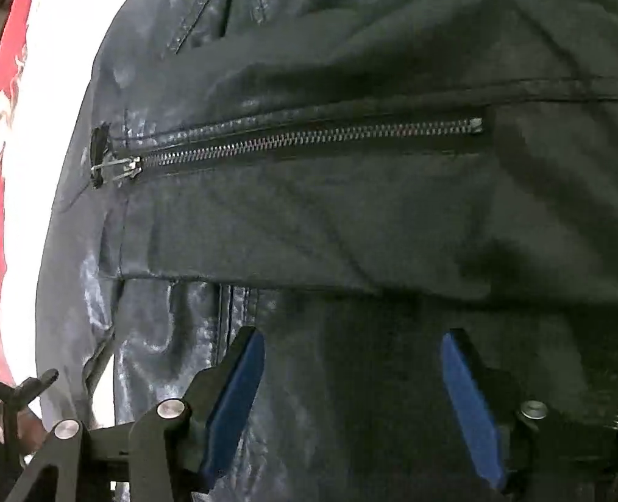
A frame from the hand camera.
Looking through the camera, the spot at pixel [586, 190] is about 9.8 centimetres away.
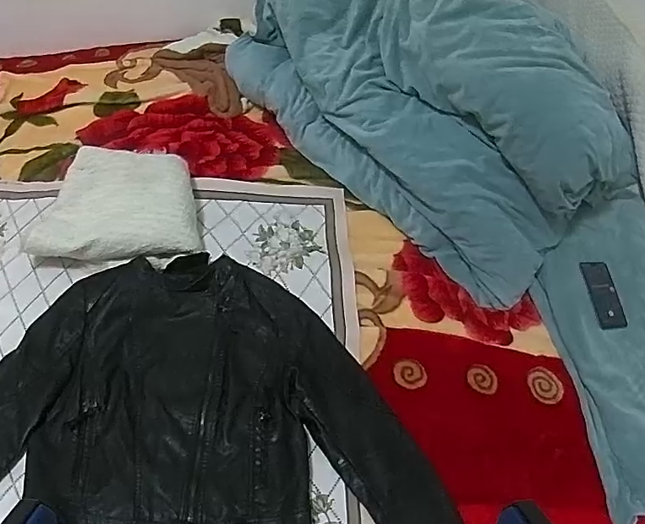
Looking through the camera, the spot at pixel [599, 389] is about 86.2 centimetres away.
